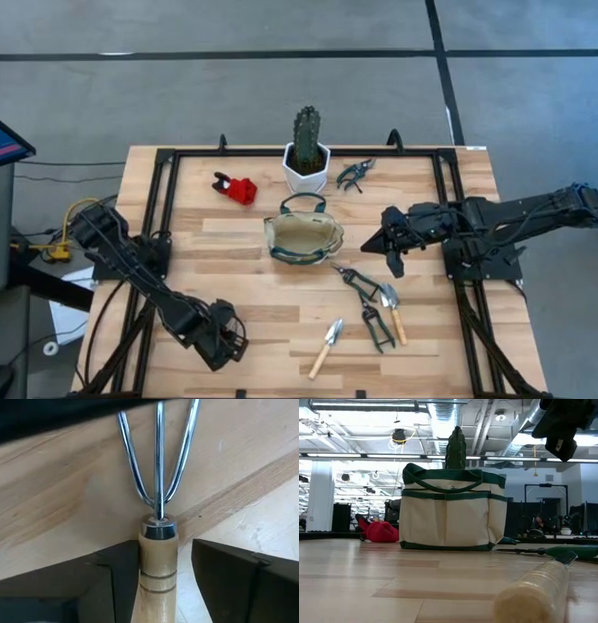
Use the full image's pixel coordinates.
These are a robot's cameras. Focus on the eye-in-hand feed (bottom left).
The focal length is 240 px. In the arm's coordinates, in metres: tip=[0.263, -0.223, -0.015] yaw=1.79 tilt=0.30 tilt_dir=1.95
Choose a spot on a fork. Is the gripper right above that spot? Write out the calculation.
Fork: at (158, 573)
Where the gripper would land: (166, 551)
Error right in the picture ≈ -0.006 m
Error up in the picture ≈ -0.008 m
Picture right, in the arm's axes = (cos(yaw), sin(yaw)) = (cos(1.79), sin(1.79)) = (-0.217, 0.976)
Picture up, in the arm's axes = (-sin(yaw), cos(yaw)) = (-0.976, -0.217)
Move = error right × picture right + error up × picture up = -0.006 × (-0.217, 0.976) + (-0.008) × (-0.976, -0.217) = (0.009, -0.004) m
New position = tip + move = (0.263, -0.223) + (0.009, -0.004) = (0.272, -0.227) m
Distance to move = √(0.009² + (-0.004)²) = 0.010 m
Lined up (within 0.02 m)? 0.010 < 0.02, so yes
